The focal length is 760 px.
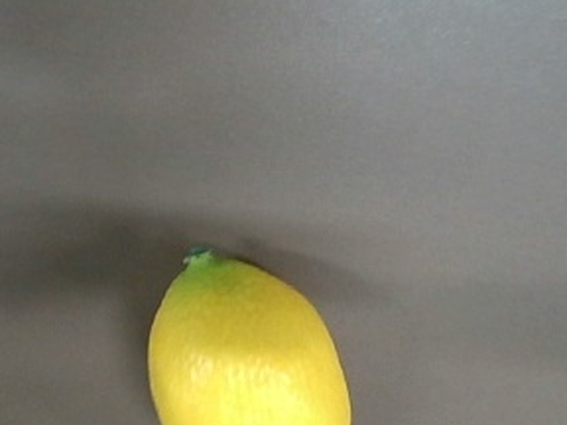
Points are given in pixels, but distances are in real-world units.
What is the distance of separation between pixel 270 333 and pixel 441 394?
9.9 cm

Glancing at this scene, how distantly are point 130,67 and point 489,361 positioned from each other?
17.6 cm

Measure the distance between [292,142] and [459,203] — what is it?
66mm

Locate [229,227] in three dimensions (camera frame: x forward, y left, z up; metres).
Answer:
(0.280, 0.020, -0.005)

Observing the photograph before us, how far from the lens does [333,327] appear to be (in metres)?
0.295

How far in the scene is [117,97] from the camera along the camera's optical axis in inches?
10.32

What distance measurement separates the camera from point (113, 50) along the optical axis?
256 millimetres

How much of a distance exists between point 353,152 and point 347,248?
3.7 cm

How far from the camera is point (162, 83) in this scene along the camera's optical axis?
0.261 m

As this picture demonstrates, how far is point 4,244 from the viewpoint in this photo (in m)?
0.278

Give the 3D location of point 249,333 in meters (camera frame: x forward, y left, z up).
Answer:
(0.241, 0.011, -0.038)

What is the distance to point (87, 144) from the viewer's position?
0.267m

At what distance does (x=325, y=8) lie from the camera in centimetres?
25.5

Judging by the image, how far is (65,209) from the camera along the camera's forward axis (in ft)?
0.903
